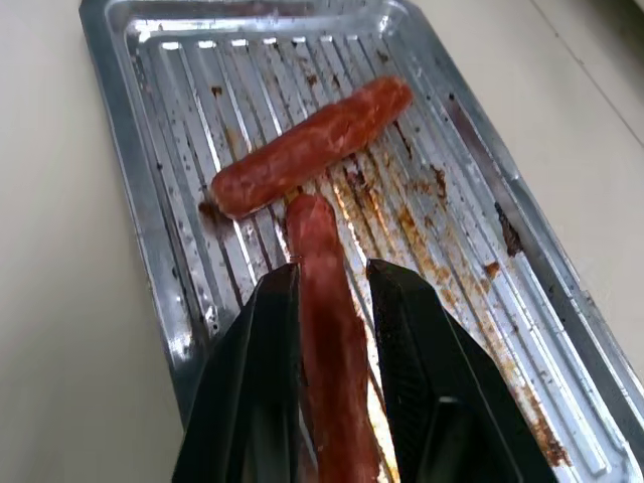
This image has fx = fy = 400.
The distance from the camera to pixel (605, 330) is 0.15 metres.
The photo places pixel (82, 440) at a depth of 0.10 metres.
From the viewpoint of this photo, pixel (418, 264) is 0.15 metres away.
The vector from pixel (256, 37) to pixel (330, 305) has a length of 0.11 metres.
